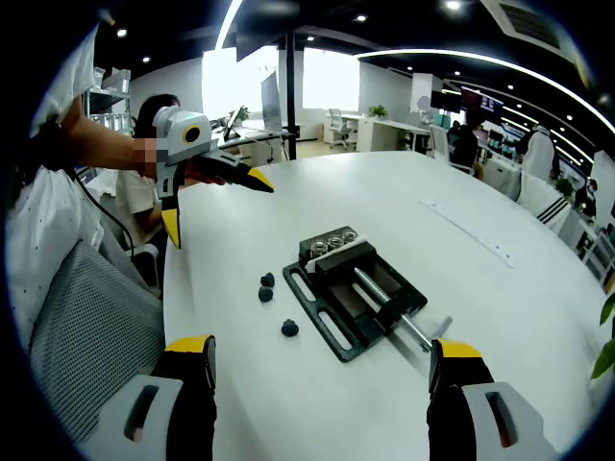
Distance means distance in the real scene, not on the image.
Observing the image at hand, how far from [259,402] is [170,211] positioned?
0.760ft

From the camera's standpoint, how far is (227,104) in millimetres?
3121

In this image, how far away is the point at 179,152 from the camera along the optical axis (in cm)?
20.7

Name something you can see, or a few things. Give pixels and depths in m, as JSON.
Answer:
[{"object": "vials", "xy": [332, 243], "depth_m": 0.254}, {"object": "vise", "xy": [351, 289], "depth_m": 0.230}, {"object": "stoppers", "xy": [266, 286], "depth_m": 0.260}]

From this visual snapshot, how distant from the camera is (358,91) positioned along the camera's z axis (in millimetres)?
3948

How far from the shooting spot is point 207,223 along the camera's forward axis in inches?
14.89

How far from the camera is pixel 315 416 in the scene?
0.137 m

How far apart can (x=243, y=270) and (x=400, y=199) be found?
40.3 centimetres

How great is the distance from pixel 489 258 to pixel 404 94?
620.0cm

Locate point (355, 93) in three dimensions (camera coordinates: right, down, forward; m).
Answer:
(0.923, -3.676, 3.950)

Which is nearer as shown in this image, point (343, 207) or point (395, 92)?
point (343, 207)

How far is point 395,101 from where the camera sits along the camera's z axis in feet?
14.248

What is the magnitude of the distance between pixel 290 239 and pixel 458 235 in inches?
13.87

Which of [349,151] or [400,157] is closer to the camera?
[400,157]

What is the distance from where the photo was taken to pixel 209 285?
0.836 ft

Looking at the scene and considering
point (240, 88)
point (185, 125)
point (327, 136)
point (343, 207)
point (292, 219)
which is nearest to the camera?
point (185, 125)

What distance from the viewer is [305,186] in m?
0.513

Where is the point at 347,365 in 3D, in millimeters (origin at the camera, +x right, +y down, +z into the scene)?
(31, 126, 180)
